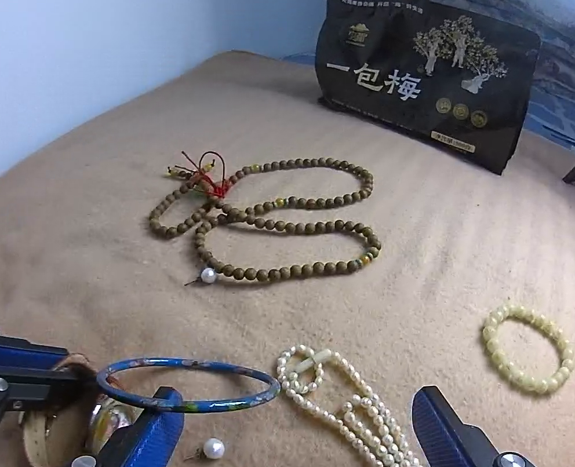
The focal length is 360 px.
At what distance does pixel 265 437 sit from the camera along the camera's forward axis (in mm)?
127

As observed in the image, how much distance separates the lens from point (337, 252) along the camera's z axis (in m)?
0.211

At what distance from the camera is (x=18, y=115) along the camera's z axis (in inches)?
12.85

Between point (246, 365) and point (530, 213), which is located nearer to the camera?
point (246, 365)

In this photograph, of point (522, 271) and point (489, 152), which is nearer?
point (522, 271)

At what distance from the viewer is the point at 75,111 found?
396 mm

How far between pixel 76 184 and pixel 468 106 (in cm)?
36.8

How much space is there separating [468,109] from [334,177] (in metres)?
0.157

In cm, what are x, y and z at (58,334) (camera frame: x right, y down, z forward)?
(-13.1, 5.1, 16.6)

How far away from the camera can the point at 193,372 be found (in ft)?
0.494

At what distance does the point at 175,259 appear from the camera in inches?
8.14

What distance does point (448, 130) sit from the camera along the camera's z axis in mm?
316

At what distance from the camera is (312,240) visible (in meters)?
0.219

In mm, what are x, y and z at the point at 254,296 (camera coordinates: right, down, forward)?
(-18, 33, 185)

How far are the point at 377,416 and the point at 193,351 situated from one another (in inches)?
3.53

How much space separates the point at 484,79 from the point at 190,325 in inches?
12.63

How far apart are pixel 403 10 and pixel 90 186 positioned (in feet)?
1.116

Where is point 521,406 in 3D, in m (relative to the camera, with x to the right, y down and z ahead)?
(0.113, 0.078, 0.128)

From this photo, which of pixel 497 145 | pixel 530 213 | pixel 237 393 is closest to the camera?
pixel 237 393

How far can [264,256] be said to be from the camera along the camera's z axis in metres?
0.208

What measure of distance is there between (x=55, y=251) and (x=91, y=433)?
0.496ft

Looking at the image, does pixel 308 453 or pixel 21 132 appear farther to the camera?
pixel 21 132

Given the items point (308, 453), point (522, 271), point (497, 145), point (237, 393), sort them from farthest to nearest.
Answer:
point (497, 145)
point (522, 271)
point (237, 393)
point (308, 453)
